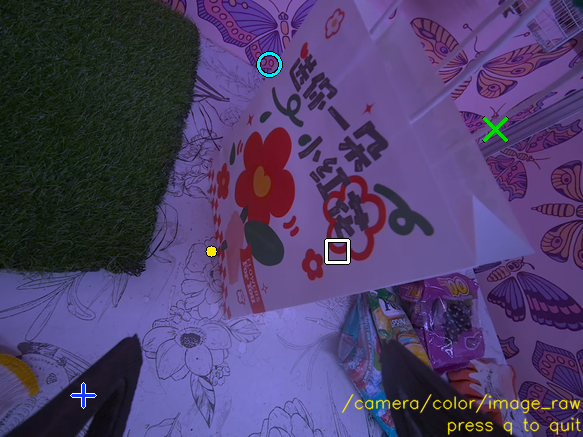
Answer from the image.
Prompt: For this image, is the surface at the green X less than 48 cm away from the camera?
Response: no

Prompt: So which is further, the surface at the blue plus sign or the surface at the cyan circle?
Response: the surface at the cyan circle

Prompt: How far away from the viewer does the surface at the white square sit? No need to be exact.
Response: 17 cm

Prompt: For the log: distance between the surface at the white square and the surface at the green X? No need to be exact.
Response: 90 cm

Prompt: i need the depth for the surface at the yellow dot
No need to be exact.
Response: 32 cm

